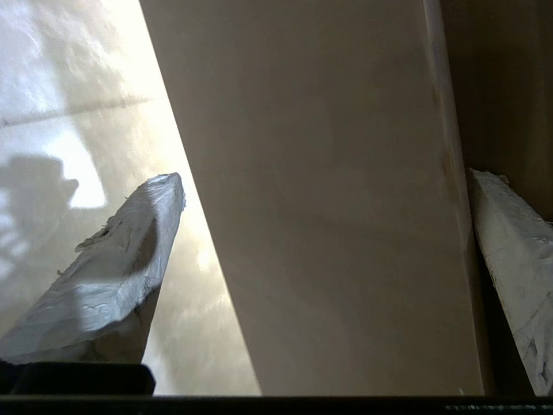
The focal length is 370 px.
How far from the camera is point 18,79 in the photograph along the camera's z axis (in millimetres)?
428

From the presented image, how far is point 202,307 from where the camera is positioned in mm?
542

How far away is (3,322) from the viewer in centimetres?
43.1

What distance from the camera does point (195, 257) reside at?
0.54m

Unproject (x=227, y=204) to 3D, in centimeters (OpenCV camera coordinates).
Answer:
(-3.2, -0.2, 24.7)

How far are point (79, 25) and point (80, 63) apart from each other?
4.6cm

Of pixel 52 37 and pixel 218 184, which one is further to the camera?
pixel 52 37

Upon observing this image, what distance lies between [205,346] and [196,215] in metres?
0.19

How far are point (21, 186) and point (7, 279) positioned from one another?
0.354 ft

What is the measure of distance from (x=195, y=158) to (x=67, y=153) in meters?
0.27

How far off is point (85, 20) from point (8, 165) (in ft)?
0.64

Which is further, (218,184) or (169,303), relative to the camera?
(169,303)

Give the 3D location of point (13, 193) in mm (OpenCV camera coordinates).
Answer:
(-300, -15, 432)

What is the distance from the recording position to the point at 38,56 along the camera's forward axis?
0.44m

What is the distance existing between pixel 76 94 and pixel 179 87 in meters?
0.27

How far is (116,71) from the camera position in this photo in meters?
0.47

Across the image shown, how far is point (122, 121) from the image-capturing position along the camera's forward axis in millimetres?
482

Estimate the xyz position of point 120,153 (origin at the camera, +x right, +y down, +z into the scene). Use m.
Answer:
(-0.200, -0.070, 0.483)

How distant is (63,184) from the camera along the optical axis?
45.4 cm

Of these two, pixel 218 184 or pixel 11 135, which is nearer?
pixel 218 184

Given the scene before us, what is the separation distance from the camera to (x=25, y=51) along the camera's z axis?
429mm
